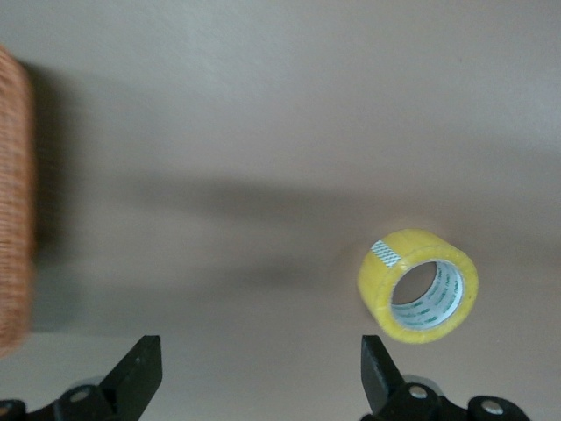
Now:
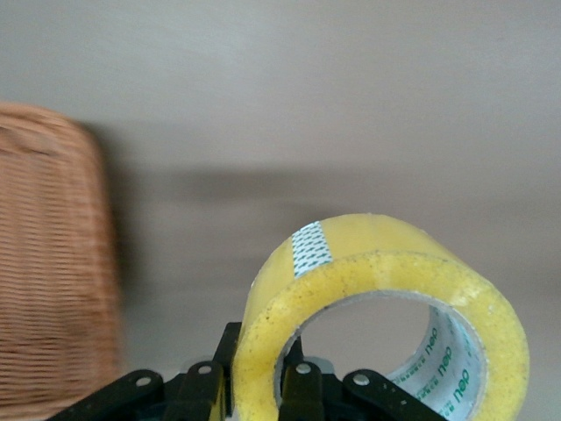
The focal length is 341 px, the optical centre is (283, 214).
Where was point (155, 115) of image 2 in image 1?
[103, 68]
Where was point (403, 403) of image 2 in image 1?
on the gripper
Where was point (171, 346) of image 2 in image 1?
[90, 309]
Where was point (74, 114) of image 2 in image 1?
[16, 51]
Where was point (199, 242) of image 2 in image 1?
[132, 205]
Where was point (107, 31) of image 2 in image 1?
out of view
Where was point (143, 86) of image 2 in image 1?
[93, 36]
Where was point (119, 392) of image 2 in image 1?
on the gripper
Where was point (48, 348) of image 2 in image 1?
out of view
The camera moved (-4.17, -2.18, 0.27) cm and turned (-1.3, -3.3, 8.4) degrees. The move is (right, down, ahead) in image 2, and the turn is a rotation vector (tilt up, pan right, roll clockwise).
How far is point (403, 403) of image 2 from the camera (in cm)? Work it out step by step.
Match in image 1: it moves with the camera, so can't triangulate
Depth by eye ≈ 9.8 cm
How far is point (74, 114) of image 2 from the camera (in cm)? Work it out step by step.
Match in image 1: (16, 51)
Lens distortion: small
With the camera's turn undone = (16, 51) rotated by (1.3, 3.3, -8.4) degrees = (24, 87)
Disparity in x = 24 - 74 = -50 px
Pixels from centre = 24 - 283 = -259 px
Depth = (focal length * move right - pixels from centre * move ahead) / disparity = (341 * (-4.17) - (-259) * 0.27) / (-50) = (-1421.97 - (-69.93)) / (-50) = -1352.04 / (-50) = 27.0 cm
